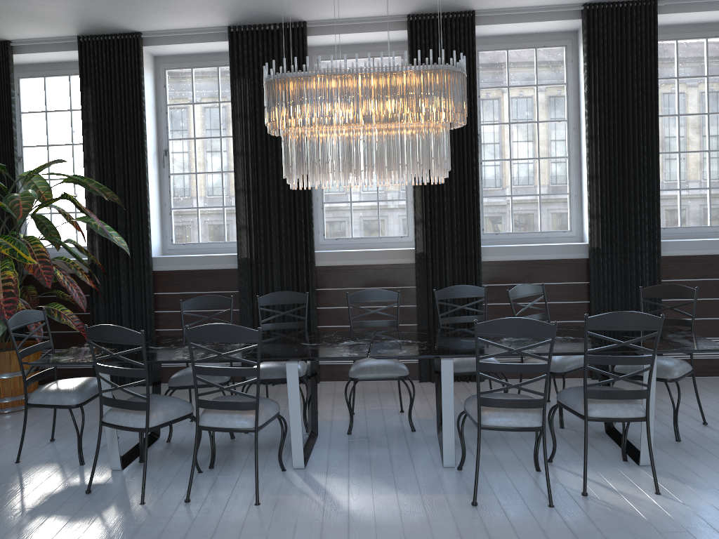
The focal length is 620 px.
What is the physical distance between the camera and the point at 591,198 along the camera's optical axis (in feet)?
18.0

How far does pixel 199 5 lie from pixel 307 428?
3498mm

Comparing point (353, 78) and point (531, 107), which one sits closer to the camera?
point (353, 78)

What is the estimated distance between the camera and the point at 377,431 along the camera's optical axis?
434 cm

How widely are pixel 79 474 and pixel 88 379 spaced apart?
65 centimetres

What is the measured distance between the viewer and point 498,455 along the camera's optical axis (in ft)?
12.5

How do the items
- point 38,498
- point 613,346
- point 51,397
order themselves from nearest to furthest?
point 613,346 < point 38,498 < point 51,397

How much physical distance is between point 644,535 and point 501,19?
4.33 meters

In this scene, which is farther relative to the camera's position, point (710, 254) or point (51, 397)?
point (710, 254)

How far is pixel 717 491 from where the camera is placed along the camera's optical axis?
3.21 meters

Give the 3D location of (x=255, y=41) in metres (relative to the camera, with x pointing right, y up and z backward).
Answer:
(-0.95, 1.85, -5.66)

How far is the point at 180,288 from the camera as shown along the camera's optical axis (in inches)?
232

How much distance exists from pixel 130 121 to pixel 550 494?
15.7ft

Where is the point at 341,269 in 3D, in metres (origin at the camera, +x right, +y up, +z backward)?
(-0.17, -0.23, -5.74)

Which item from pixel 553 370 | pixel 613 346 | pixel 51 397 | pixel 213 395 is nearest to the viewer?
pixel 613 346

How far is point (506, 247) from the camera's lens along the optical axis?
5.62 metres

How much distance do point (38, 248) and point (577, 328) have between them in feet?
13.3

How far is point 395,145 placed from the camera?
12.3ft

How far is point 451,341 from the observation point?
12.7 feet

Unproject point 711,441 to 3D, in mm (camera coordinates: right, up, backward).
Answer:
(2225, -1242, -3930)

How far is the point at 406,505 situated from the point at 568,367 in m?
1.73

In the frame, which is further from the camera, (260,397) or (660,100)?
(660,100)

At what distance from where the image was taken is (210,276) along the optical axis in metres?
5.86
